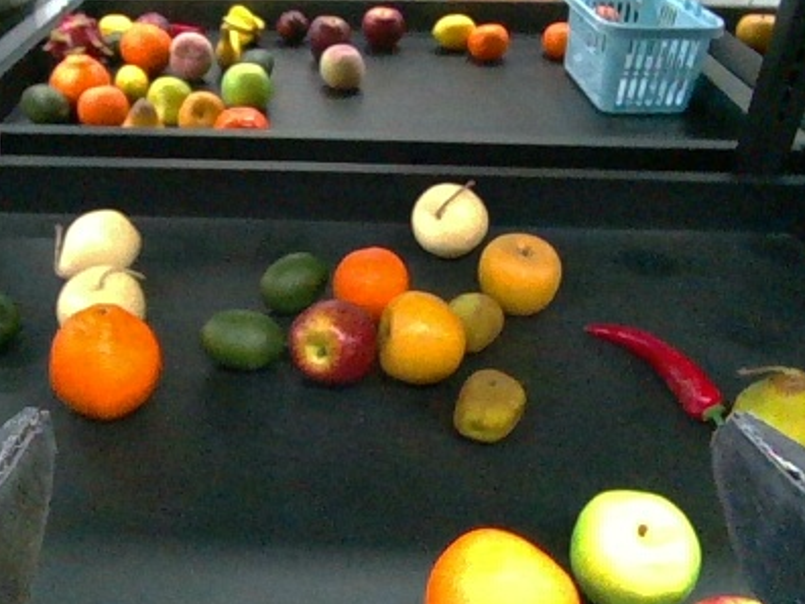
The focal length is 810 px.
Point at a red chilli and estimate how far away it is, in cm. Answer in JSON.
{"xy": [679, 373], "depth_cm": 74.6}
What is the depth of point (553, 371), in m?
0.779
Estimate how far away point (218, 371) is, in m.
0.772
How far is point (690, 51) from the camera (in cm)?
131.6
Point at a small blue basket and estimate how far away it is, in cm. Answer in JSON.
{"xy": [643, 45], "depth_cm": 131.3}
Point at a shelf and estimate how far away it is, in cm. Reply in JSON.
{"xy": [269, 474], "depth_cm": 66.4}
